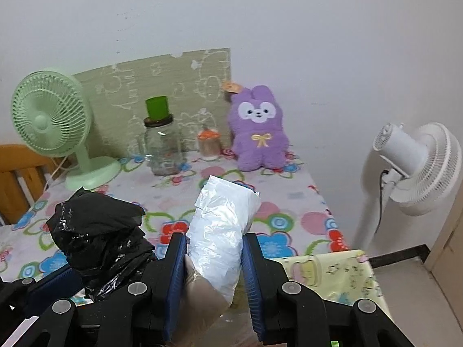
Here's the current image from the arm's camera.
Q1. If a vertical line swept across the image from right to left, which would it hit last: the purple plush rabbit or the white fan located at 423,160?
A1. the purple plush rabbit

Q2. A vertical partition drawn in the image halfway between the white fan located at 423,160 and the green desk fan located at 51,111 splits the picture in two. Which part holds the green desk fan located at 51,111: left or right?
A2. left

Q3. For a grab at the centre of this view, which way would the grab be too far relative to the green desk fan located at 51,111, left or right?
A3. right

